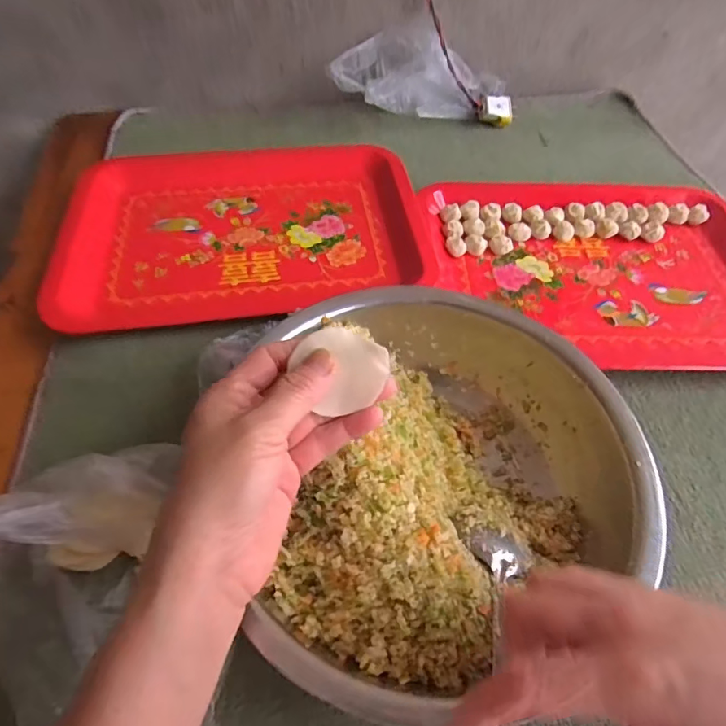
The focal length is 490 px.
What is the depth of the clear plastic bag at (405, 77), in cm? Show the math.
Endpoints: (331, 79), (502, 80)
Physical span ~ 23.6 cm
Span in the image = sqrt((502 - 331)**2 + (80 - 79)**2) = 171 px
Distance = focal length * physical span / span in the image = 490 * 23.6 / 171 = 67.6 cm
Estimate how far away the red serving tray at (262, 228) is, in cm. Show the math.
Endpoints: (42, 278), (431, 245)
Physical span ~ 43.5 cm
Span in the image = sqrt((431 - 42)**2 + (278 - 245)**2) = 390 px
Distance = focal length * physical span / span in the image = 490 * 43.5 / 390 = 54.7 cm
